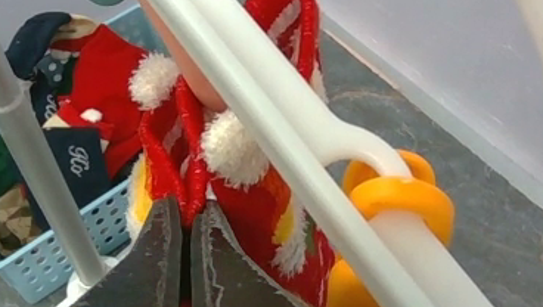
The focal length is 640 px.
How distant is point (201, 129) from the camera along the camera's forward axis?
13.2 centimetres

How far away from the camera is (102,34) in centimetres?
64.8

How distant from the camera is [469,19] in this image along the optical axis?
0.601 metres

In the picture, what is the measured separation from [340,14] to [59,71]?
1.111 ft

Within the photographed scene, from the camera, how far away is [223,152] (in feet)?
0.412

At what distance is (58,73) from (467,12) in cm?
39.8

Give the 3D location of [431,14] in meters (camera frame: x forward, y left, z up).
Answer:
(0.640, -0.154, 0.136)

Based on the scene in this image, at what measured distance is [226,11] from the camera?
0.096 metres

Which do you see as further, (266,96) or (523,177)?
(523,177)

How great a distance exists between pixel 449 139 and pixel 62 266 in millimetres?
385

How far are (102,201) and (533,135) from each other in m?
0.383

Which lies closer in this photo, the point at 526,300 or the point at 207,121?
the point at 207,121

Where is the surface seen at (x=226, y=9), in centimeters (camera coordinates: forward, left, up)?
(9.6, 0.7, 2.2)

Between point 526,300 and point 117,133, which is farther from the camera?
point 117,133

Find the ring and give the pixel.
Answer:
[518, 5]

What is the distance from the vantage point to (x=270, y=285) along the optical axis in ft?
0.307

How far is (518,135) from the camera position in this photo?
612 millimetres

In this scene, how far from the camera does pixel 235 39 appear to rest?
3.75 inches
